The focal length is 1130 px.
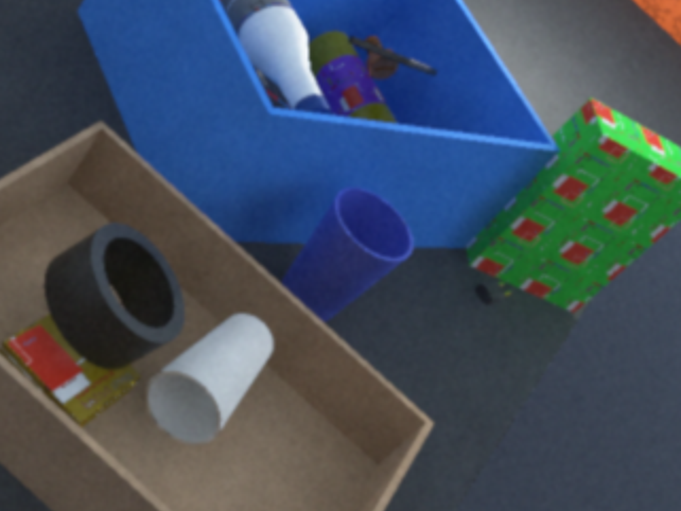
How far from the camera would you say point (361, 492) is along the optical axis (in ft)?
3.132

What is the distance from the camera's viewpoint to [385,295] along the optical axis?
115.8cm

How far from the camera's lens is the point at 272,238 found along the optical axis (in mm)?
1102

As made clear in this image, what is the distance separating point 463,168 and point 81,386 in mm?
482

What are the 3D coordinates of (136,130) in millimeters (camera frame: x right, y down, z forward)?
(-195, -120, 1078)

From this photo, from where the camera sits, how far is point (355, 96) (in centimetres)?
127.0

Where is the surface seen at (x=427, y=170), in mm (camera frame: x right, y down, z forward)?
(86, -85, 1119)

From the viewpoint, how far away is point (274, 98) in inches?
42.20

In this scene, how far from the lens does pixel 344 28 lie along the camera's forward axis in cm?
135.8

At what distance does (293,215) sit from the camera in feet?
3.551

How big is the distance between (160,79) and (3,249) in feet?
0.783

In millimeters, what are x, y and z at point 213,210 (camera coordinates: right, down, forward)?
(-115, -40, 1018)

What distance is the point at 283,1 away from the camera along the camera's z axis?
106.0 cm

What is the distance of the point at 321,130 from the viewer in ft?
3.225
